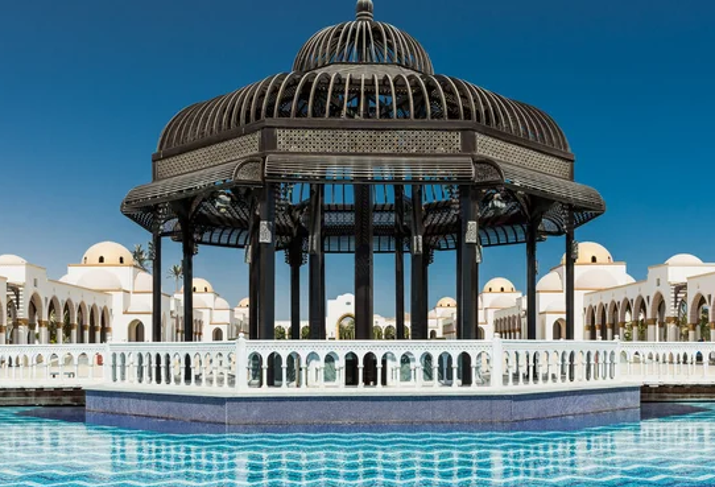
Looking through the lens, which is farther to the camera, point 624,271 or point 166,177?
point 624,271

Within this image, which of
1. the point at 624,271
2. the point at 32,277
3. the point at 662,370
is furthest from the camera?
the point at 624,271

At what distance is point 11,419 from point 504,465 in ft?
29.5

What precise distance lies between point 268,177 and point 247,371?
112 inches

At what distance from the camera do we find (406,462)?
29.4ft

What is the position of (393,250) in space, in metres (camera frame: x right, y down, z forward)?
(0.91, 0.16, 21.20)

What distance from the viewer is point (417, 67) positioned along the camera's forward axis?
51.6 feet

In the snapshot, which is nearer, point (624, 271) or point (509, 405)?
point (509, 405)

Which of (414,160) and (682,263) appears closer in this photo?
(414,160)

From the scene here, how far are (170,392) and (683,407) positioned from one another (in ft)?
32.2

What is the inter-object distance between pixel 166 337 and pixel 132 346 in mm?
47996

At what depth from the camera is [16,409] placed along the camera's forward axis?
15.7 meters

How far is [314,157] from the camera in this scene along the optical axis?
41.7 feet

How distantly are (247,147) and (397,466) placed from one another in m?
6.27

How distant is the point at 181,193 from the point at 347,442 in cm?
532

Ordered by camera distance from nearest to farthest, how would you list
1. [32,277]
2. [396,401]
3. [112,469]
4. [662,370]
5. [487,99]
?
[112,469] → [396,401] → [487,99] → [662,370] → [32,277]

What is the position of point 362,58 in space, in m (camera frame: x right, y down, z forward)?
(0.08, -3.35, 15.43)

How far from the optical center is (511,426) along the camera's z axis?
38.2ft

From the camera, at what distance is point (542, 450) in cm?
989

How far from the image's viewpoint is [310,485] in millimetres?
7678

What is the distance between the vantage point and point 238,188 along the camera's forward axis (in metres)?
13.9

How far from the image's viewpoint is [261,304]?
12463mm

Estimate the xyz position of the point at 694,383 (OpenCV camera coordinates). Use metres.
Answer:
(6.78, 2.81, 17.08)
